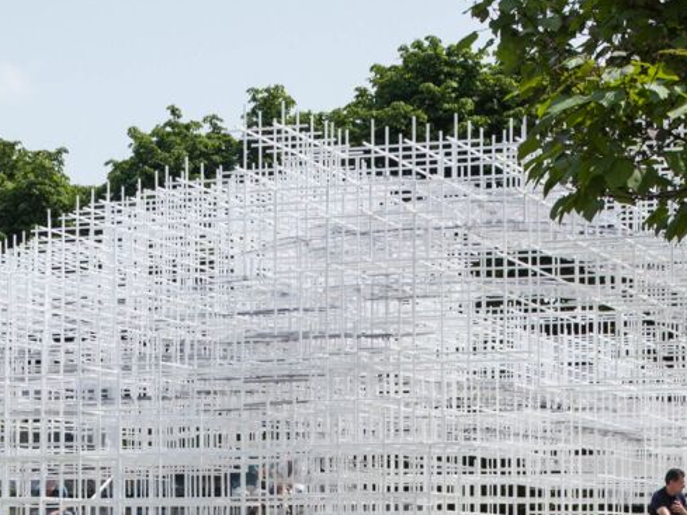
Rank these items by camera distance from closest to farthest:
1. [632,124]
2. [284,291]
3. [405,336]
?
[632,124] → [405,336] → [284,291]

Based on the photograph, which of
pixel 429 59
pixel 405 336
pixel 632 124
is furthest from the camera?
pixel 429 59

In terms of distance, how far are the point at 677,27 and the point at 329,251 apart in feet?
18.1

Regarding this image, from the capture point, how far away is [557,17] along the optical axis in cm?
1200

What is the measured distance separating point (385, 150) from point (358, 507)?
3.05m

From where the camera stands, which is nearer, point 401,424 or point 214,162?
point 401,424

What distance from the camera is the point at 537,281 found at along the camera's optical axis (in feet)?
63.4

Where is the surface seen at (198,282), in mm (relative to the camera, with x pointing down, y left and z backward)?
(262, 1505, -21014)

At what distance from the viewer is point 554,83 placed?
12.6 metres

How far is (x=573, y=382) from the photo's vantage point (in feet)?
69.6

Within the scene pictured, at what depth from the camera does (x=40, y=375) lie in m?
19.4

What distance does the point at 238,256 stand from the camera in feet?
64.9

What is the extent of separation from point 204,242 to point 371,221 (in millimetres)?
5313

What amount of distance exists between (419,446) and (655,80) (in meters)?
4.53

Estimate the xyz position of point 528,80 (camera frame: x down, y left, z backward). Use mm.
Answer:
(-1082, -1129, -12573)

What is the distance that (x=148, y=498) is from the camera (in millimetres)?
16478

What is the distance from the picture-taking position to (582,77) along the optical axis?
12284 mm

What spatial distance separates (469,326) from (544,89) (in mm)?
3953

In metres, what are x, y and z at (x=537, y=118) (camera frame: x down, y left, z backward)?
(-0.79, -1.10, -11.76)

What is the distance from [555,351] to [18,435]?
20.5 ft

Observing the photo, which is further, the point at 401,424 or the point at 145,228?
the point at 145,228

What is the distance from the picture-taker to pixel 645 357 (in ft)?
84.6

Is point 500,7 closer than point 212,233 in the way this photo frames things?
Yes
